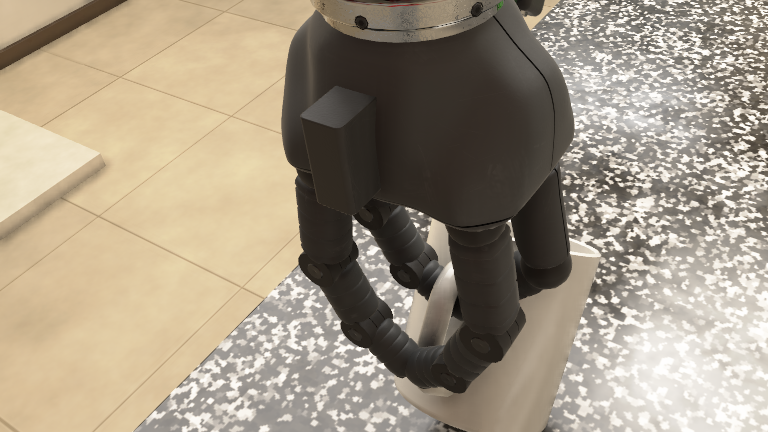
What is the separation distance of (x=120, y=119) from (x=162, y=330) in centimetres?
98.1

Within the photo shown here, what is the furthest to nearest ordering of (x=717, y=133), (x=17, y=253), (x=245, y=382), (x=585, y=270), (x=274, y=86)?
1. (x=274, y=86)
2. (x=17, y=253)
3. (x=717, y=133)
4. (x=245, y=382)
5. (x=585, y=270)

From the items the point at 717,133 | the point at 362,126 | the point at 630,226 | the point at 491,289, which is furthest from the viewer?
the point at 717,133

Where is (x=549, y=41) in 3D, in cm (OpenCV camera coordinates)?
(16.6, -17.5, 73.2)

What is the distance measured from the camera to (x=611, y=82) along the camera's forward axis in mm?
667

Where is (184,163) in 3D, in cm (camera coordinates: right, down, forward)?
(-60.2, -15.8, 219.9)

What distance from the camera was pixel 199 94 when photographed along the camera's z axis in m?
2.487

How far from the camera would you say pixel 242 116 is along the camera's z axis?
2361 millimetres

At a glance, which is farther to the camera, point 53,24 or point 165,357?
point 53,24

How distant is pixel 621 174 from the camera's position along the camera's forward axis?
22.47 inches

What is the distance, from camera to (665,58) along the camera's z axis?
2.260 feet

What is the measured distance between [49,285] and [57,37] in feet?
4.705

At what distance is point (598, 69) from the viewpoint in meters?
0.685

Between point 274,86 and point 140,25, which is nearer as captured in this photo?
point 274,86

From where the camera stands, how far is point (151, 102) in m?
2.477

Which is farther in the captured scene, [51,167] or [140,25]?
[140,25]

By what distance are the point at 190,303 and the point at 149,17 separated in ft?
5.407

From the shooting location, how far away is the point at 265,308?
501 millimetres

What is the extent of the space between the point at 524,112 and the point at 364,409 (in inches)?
11.00

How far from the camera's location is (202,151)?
2237 millimetres

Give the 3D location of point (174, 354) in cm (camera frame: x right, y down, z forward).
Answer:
(-47.6, 31.5, 165.6)

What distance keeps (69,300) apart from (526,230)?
1778 millimetres

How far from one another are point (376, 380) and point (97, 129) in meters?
2.181
